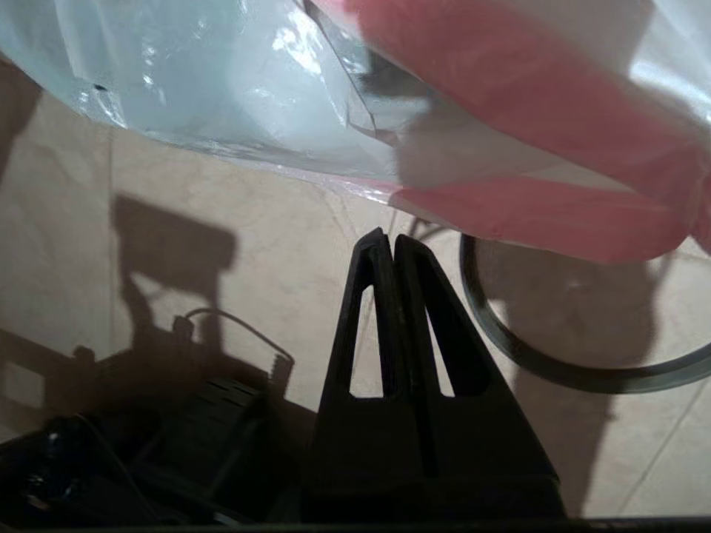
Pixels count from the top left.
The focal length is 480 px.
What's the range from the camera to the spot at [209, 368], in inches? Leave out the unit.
22.4

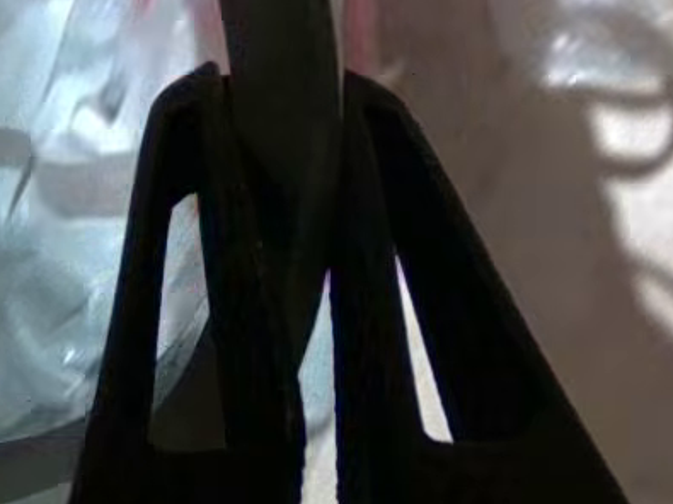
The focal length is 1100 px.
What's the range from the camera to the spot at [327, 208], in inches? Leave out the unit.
4.4

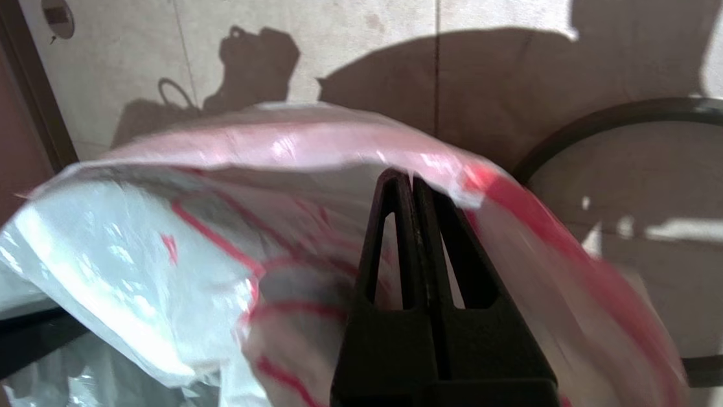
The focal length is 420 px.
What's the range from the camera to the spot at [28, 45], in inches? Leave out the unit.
24.0

